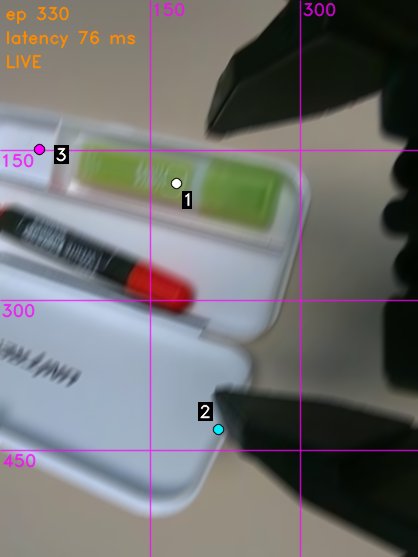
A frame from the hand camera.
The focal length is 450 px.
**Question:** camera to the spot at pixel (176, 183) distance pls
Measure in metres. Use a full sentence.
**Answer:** In this image, the depth of the spot at pixel (176, 183) is roughly 0.221 m.

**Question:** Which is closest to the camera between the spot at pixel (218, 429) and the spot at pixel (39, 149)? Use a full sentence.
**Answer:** Of the spot at pixel (218, 429) and the spot at pixel (39, 149), the shallower in depth is the spot at pixel (218, 429).

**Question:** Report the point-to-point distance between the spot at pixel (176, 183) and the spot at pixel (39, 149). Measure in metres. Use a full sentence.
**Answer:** Taking depth into account, the spot at pixel (176, 183) and the spot at pixel (39, 149) are 0.095 m apart.

